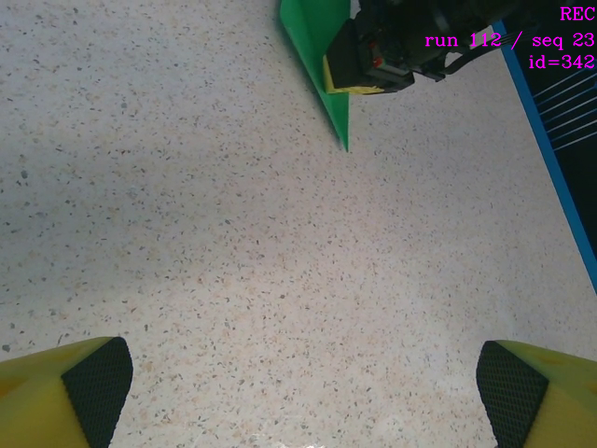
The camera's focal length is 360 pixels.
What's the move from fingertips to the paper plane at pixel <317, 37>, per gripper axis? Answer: Right by 1.2 cm, up by 7.5 cm, forward by 36.8 cm.
